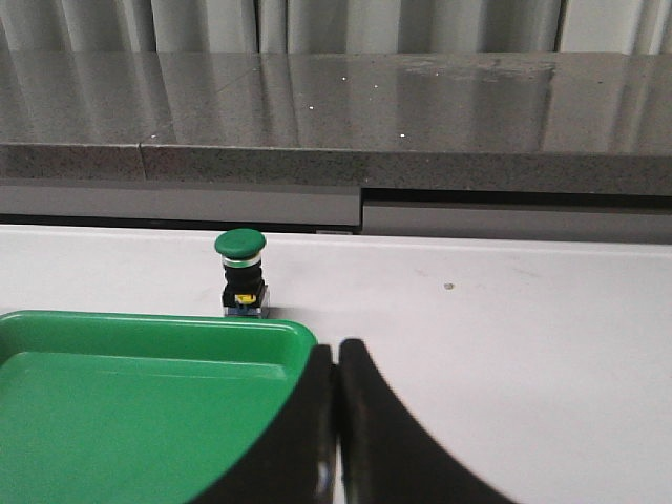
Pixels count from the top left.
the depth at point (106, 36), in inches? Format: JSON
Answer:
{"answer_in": 48.0}
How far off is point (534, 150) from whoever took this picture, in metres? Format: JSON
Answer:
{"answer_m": 0.490}
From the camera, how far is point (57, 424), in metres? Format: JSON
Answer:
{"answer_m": 0.330}
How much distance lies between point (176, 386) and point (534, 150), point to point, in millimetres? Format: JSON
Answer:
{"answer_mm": 375}
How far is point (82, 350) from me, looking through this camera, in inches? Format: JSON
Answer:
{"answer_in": 15.3}
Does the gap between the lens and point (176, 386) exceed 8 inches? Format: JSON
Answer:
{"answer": true}
